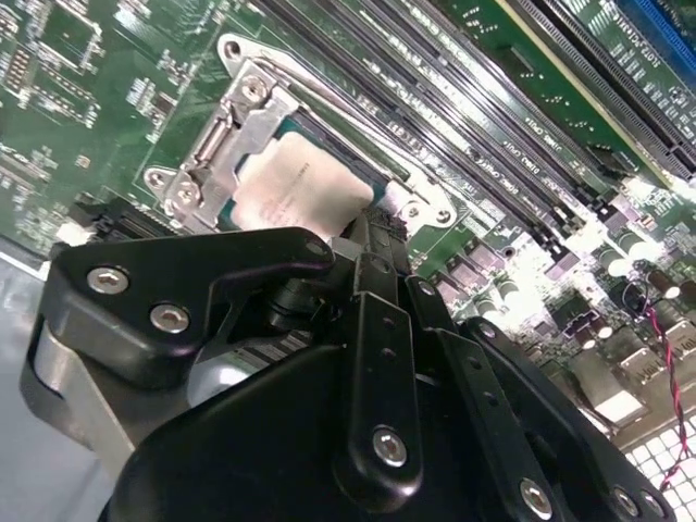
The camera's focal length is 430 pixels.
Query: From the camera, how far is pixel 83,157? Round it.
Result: From the look of it, pixel 83,157 is 16 cm from the camera.
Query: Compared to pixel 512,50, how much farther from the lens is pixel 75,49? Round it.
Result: The distance from the camera to pixel 75,49 exceeds that to pixel 512,50 by 2 cm.
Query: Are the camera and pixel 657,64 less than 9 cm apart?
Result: nope
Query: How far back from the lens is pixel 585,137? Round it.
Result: Measured from the camera, pixel 585,137 is 14 cm away.
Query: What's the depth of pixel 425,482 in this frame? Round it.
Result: In this image, the depth of pixel 425,482 is roughly 7 cm.
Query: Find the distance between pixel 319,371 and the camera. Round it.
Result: The distance from the camera to pixel 319,371 is 8 cm.
